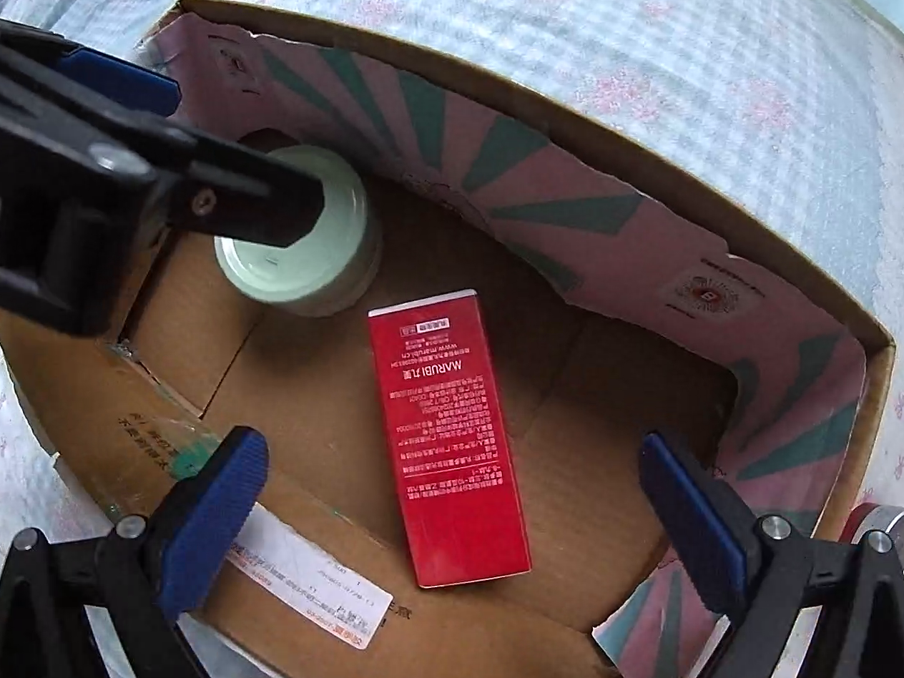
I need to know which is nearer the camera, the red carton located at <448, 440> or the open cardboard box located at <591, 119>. Out of the red carton located at <448, 440> and the open cardboard box located at <591, 119>, closest to the camera is the open cardboard box.
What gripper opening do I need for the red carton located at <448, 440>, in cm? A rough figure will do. From the image, the width of the red carton located at <448, 440> is estimated at 4 centimeters.
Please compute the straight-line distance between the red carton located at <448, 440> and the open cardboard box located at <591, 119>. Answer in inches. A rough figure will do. The vector from the red carton located at <448, 440> to the open cardboard box located at <591, 119> has a length of 4 inches.
